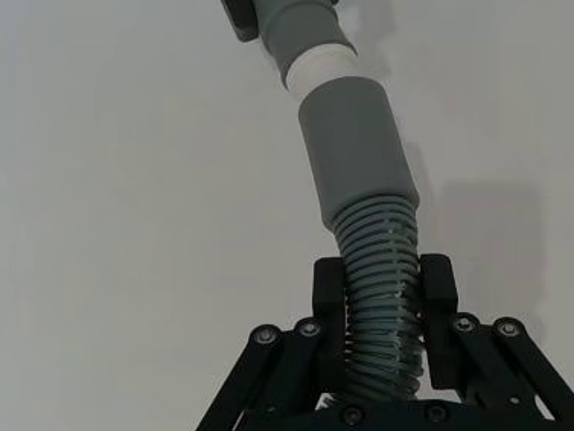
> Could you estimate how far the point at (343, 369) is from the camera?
15.1 centimeters
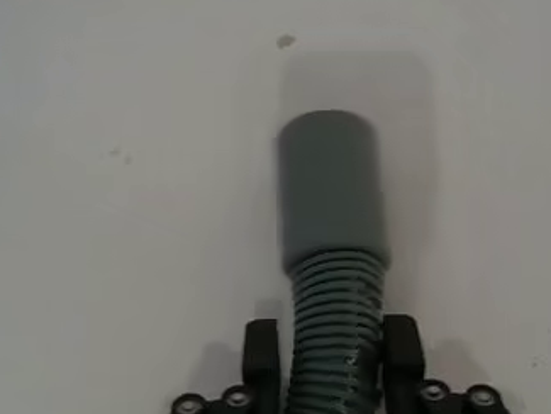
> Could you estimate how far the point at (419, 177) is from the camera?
17.2 centimeters
